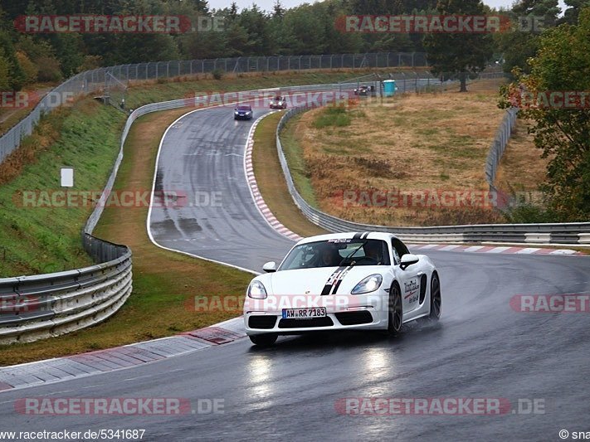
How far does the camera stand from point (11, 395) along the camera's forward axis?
9.07 meters

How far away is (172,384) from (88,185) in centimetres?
4203

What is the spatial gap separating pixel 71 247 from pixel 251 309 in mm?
16945

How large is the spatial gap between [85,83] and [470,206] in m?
33.3

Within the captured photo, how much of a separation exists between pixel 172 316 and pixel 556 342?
779 cm

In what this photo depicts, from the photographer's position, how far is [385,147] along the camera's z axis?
2802 inches

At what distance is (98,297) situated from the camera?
1598 cm

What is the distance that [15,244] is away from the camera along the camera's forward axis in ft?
72.6

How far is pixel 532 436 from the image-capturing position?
6.34m

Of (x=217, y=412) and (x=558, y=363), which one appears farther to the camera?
(x=558, y=363)

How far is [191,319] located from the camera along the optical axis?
51.1 feet

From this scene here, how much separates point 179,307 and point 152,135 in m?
54.2

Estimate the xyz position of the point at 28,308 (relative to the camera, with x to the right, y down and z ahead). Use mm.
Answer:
(-3759, 1241, 13146)

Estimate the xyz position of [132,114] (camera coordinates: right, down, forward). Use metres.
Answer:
(-13.15, -8.66, 75.37)

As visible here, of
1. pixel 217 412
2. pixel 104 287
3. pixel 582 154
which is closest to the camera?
pixel 217 412

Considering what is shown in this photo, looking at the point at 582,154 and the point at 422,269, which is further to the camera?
the point at 582,154

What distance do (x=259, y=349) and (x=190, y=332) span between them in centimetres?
241

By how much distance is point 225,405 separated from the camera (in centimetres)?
799

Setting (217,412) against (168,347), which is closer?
(217,412)

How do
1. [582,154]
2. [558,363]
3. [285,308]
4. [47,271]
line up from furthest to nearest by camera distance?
[582,154]
[47,271]
[285,308]
[558,363]

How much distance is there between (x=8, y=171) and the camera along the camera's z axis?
37007 millimetres

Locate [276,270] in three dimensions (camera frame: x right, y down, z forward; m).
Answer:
(-0.25, 0.69, 12.98)

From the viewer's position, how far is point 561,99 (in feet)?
130
